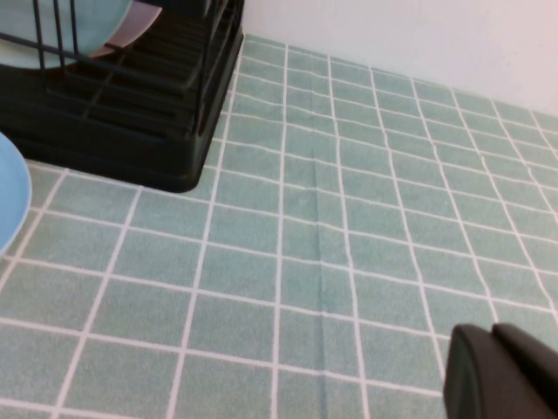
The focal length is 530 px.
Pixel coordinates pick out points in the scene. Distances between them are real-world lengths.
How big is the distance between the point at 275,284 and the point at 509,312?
16.4cm

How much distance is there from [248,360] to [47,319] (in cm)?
10.4

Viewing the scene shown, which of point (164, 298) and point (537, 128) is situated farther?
point (537, 128)

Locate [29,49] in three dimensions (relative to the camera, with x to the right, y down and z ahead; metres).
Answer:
(-0.166, -0.114, 0.363)

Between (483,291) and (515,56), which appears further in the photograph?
(515,56)

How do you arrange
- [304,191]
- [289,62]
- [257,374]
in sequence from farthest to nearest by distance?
[289,62], [304,191], [257,374]

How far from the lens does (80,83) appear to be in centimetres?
38.0

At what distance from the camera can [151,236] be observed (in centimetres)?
32.7

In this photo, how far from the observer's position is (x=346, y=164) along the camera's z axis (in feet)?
1.473

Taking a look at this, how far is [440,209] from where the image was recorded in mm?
434

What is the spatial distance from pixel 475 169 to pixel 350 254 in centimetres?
20.6

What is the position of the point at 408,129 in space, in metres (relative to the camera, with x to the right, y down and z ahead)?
(0.136, -0.085, 0.525)

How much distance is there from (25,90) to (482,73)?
0.491m

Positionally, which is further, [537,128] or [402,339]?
[537,128]

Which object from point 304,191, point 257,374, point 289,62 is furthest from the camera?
point 289,62

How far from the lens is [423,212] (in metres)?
0.423

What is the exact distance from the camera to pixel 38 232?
12.10 inches

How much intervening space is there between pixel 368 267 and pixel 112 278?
0.546ft

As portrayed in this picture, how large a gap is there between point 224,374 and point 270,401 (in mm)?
27

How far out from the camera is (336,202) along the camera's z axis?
0.405 m

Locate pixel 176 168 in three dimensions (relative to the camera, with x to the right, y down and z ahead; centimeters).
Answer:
(-6.4, -3.2, 35.6)

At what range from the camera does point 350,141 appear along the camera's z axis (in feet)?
1.578

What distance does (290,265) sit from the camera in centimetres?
33.9
